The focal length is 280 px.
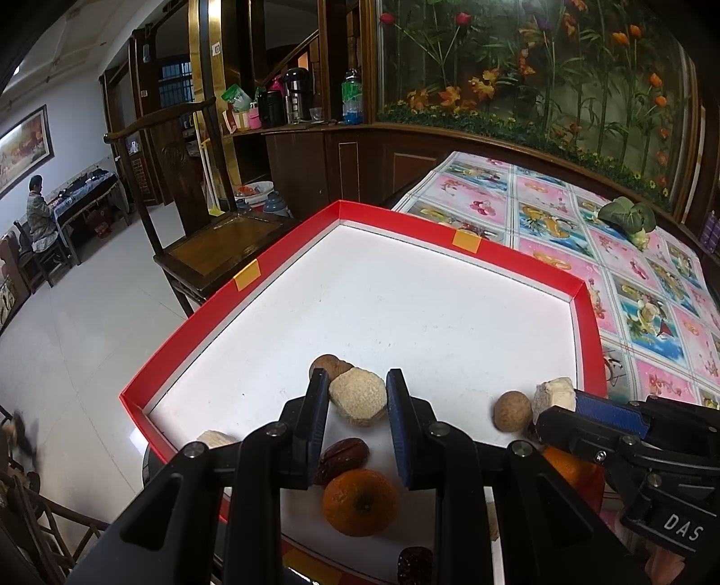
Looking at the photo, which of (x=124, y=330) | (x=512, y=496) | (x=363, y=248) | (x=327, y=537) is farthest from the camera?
(x=124, y=330)

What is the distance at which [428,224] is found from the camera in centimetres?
24.5

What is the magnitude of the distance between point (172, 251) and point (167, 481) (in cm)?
100.9

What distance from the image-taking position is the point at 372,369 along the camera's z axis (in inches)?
6.41

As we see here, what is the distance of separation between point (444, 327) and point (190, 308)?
3.598 ft

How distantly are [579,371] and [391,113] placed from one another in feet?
4.839

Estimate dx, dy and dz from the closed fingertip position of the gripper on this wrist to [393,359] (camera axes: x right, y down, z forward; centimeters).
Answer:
(2.3, -0.1, 3.8)

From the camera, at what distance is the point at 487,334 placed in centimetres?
18.4

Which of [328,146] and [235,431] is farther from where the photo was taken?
[328,146]

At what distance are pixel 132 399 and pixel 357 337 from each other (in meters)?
0.151

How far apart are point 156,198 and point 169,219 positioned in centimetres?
88.9

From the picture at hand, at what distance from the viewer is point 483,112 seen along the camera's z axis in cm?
99.0

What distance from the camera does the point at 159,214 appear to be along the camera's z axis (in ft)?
8.104

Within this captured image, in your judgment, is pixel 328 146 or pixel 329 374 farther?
pixel 328 146

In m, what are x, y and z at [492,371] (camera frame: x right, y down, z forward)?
(0.088, 0.043, 0.162)

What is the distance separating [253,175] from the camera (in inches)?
72.12

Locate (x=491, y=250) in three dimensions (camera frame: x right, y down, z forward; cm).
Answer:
(12.1, -4.9, 22.8)

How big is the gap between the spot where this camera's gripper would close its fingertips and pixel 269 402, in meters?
0.056

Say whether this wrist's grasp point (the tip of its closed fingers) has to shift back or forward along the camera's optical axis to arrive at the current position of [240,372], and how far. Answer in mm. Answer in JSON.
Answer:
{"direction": "forward", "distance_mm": 27}

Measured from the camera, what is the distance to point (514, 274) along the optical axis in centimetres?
22.8

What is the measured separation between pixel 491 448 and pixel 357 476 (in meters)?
0.056

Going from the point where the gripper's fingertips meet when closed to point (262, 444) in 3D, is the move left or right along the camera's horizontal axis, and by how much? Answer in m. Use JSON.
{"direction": "left", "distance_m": 0.027}

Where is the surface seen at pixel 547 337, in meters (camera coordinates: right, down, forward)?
(0.150, 0.026, 0.181)

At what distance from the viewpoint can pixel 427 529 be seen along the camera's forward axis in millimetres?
96

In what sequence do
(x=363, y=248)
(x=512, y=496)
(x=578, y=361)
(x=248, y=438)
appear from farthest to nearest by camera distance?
(x=363, y=248), (x=578, y=361), (x=248, y=438), (x=512, y=496)

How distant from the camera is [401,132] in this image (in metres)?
1.173

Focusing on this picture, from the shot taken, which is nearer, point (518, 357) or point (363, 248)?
point (518, 357)
